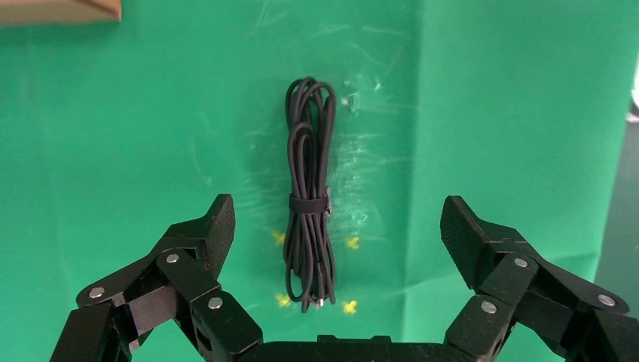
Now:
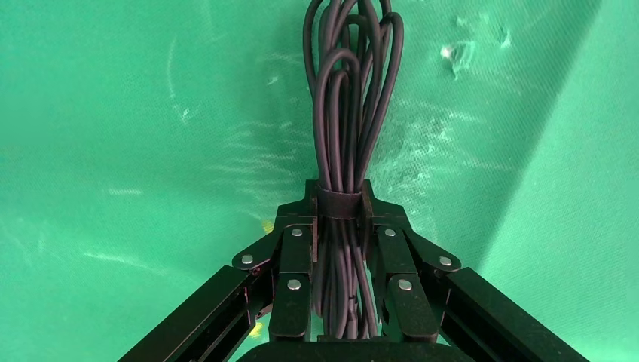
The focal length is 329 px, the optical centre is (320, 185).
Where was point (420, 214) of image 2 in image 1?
[363, 201]
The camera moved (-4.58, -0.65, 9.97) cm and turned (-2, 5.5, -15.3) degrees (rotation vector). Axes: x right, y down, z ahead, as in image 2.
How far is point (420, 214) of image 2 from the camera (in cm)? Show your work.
Match in image 1: (363, 201)
Lens distortion: small
With the camera's turn undone = (363, 201) rotated by (2, -5.5, 15.3) degrees = (327, 196)
Parallax in x = 327 − 420 = -93 px
Pixels from centre = 327 − 320 = 7 px
Depth = (focal length × move right − pixels from centre × move ahead) ÷ parallax = (329 × (-4.58) − 7 × 9.97) ÷ (-93) = (-1506.82 − 69.79) ÷ (-93) = -1576.61 ÷ (-93) = 17.0 cm
